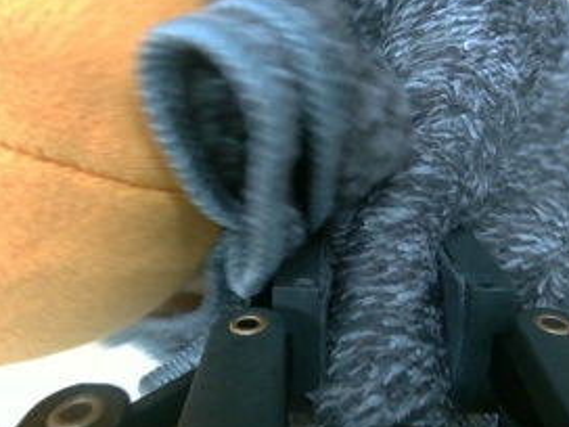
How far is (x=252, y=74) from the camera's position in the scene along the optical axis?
76 millimetres

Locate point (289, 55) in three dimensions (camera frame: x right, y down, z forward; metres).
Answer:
(0.001, -0.027, 0.079)

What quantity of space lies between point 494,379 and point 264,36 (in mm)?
69

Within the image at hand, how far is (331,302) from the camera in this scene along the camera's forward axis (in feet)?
0.280

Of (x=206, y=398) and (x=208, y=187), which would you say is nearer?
(x=206, y=398)

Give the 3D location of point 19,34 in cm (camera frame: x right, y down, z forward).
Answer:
(-5.0, -3.4, 9.2)

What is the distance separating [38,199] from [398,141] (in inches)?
2.58

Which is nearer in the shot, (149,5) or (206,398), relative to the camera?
(206,398)

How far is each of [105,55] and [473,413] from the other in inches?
3.37

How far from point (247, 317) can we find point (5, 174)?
0.045m

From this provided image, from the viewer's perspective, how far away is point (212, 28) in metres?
0.075

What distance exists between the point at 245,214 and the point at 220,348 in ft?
0.093

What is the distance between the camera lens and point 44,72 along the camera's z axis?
0.081 m

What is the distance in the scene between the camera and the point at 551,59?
10.9cm

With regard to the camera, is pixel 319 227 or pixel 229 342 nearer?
pixel 229 342

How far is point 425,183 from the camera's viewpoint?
8.9 centimetres

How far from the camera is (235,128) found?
0.267 ft

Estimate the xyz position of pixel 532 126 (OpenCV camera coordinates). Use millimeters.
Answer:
(63, -22, 109)

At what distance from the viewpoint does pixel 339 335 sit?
3.20 inches

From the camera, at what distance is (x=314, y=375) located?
76mm
